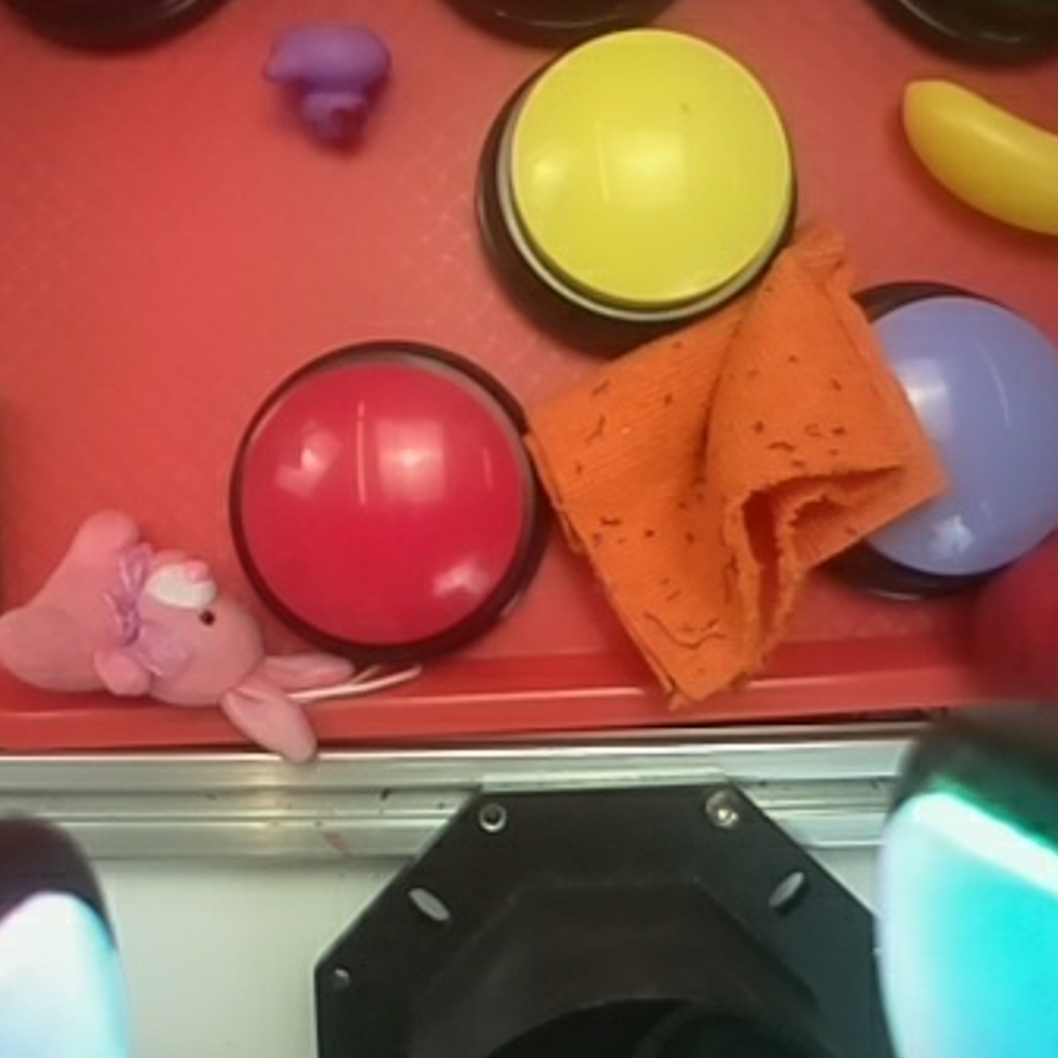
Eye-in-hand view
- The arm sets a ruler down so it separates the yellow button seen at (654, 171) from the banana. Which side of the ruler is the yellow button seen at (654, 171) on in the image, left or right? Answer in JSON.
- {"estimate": "left"}
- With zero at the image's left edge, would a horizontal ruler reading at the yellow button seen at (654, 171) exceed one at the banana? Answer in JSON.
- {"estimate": "no"}
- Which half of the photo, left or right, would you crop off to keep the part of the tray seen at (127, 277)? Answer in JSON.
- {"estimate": "right"}
